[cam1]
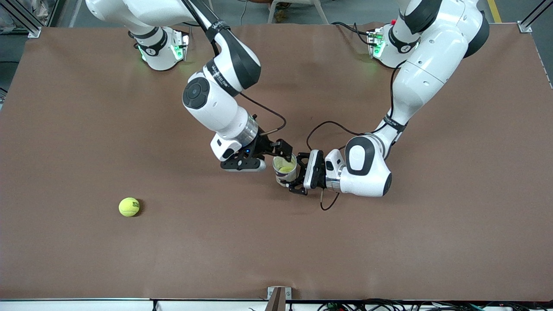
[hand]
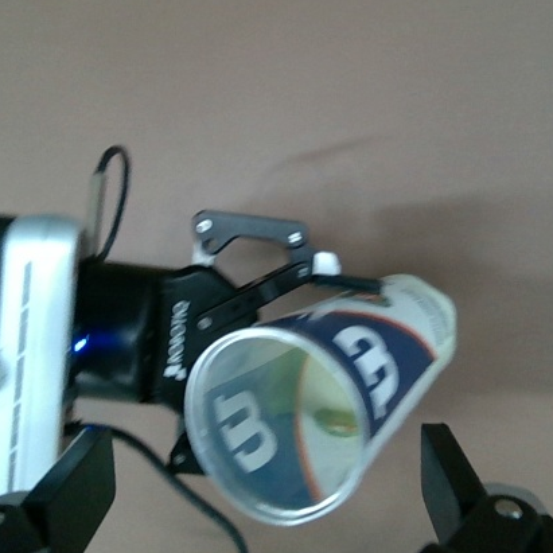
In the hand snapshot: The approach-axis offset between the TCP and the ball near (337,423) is 2.8 inches.
